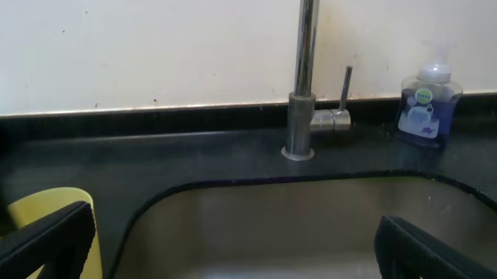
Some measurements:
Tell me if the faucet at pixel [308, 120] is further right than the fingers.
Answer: Yes.
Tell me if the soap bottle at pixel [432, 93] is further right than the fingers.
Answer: Yes.
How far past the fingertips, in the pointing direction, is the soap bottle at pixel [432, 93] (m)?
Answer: 0.328 m.
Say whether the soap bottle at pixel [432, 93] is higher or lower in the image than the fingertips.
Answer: Higher.
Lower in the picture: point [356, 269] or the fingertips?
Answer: Point [356, 269].
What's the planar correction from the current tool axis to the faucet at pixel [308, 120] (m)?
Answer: 0.096 m to the right / 0.111 m down.
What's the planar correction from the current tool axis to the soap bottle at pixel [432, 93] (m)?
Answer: 0.283 m to the right / 0.088 m down.
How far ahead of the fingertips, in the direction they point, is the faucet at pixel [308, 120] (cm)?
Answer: 28.6 cm.
